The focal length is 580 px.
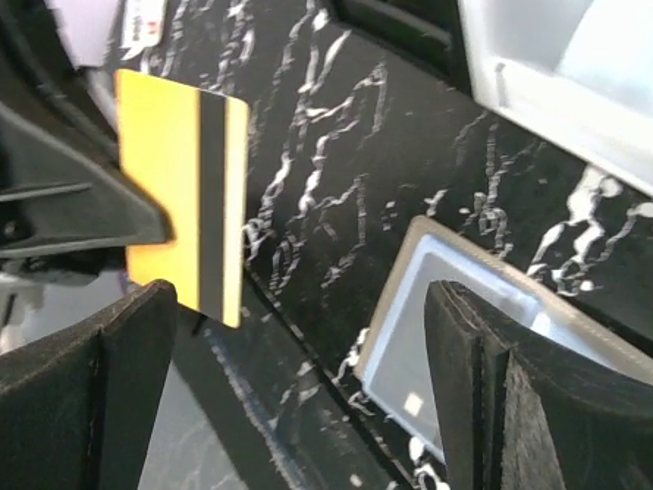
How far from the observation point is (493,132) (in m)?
0.283

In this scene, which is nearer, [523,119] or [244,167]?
[244,167]

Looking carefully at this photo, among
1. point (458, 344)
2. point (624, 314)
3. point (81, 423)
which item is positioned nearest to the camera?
point (81, 423)

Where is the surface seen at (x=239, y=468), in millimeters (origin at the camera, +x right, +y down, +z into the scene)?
(-64, 165, 433)

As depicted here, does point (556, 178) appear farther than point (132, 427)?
Yes

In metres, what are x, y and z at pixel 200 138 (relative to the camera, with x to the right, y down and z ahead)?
(-0.041, -0.034, 0.185)

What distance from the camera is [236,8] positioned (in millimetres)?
459

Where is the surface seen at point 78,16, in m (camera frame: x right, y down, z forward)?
(-0.284, -0.261, 0.649)

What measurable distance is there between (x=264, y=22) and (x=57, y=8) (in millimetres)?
337

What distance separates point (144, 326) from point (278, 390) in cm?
29.8

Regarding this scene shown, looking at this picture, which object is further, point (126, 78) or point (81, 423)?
point (126, 78)

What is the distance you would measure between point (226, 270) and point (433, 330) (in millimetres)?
88

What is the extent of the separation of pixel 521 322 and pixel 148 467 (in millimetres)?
421

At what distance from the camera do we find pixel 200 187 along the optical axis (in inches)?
7.60

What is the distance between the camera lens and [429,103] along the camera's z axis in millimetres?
313

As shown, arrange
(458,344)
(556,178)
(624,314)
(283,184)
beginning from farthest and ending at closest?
(283,184) > (556,178) > (624,314) > (458,344)

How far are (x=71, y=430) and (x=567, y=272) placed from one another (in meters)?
0.222

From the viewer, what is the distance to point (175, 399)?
511 mm

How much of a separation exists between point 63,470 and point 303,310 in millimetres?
302

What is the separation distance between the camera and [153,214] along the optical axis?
0.202m

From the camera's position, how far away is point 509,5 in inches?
8.58

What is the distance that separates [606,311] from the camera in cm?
24.1

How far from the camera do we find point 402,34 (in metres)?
0.277
